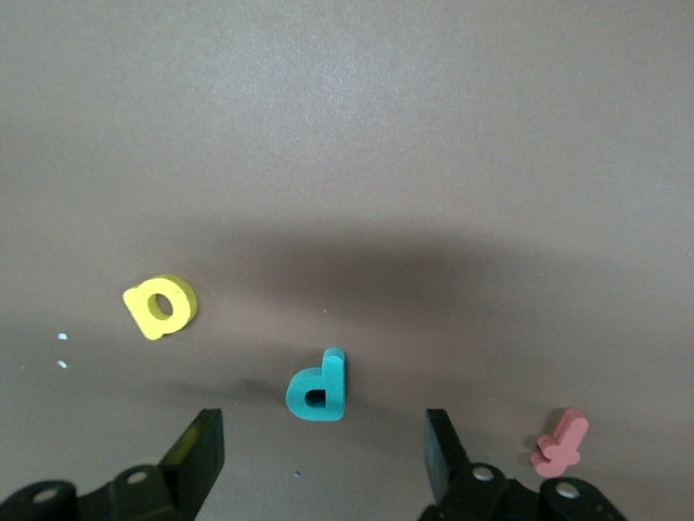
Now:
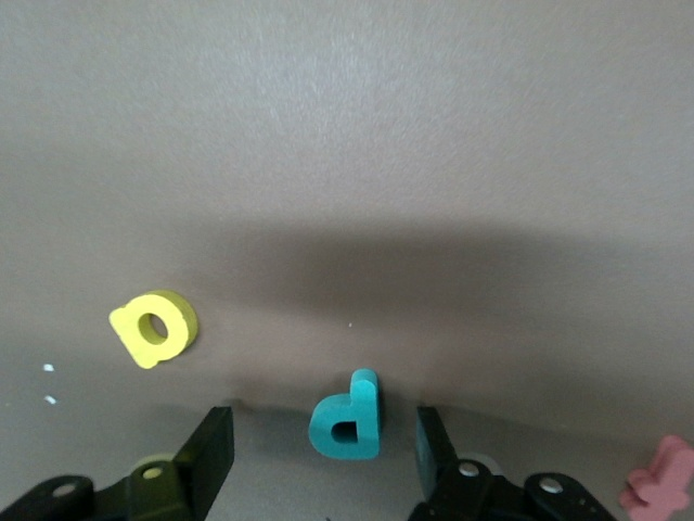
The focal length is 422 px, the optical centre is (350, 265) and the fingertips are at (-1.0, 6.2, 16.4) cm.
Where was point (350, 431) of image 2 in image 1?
[320, 397]
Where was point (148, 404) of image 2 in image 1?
[149, 371]
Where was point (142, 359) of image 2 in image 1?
[149, 332]
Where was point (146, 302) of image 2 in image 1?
[156, 284]
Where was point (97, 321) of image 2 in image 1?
[110, 298]
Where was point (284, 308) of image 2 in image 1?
[271, 295]
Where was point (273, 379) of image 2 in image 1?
[258, 352]
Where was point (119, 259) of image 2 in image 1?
[133, 247]
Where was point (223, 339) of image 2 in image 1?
[219, 318]
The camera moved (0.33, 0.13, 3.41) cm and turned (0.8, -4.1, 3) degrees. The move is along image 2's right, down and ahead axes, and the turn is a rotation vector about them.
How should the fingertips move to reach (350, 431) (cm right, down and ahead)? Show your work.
In image 1: (320, 397)
Lens distortion: small
With the camera's turn undone = (320, 397) rotated by (-0.8, 4.1, -3) degrees = (357, 404)
Parallax in y = 404 − 431 = -27 px
Pixels from centre = 404 − 265 = 139 px
Depth = (focal length × move down − pixels from centre × move ahead) ÷ parallax = (422 × 0.13 − 139 × 3.41) ÷ (-27) = (54.86 − 473.99) ÷ (-27) = -419.13 ÷ (-27) = 15.5 cm
Right of the camera = (x − centre x) × depth ÷ focal length = (350 − 350) × 15.5 ÷ 422 = 0.0 cm
Down from the camera = (y − centre y) × depth ÷ focal length = (431 − 265) × 15.5 ÷ 422 = 6.1 cm
From the fingertips = (right, down, depth) − fingertips = (0.0, 6.1, 15.5) − (-1.0, 6.2, 16.4) = (1.0, -0.1, -0.9) cm
Between the fingers? yes
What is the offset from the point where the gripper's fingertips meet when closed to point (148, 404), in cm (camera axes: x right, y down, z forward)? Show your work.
In image 1: (149, 371)
Lens distortion: small
With the camera's turn undone = (149, 371) rotated by (-0.8, 4.1, -3) degrees = (190, 383)
Parallax in x = 190 − 148 = 42 px
Pixels from centre = 190 − 350 = -160 px
Depth = (focal length × move right − pixels from centre × move ahead) ÷ parallax = (422 × 0.33 − (-160) × 3.41) ÷ 42 = (139.26 − (-545.6)) ÷ 42 = 684.86 ÷ 42 = 16.3 cm
Right of the camera = (x − centre x) × depth ÷ focal length = (148 − 350) × 16.3 ÷ 422 = -7.8 cm
Down from the camera = (y − centre y) × depth ÷ focal length = (404 − 265) × 16.3 ÷ 422 = 5.4 cm
From the fingertips = (right, down, depth) − fingertips = (-7.8, 5.4, 16.3) − (-1.0, 6.2, 16.4) = (-6.8, -0.8, -0.1) cm
Between the fingers? no
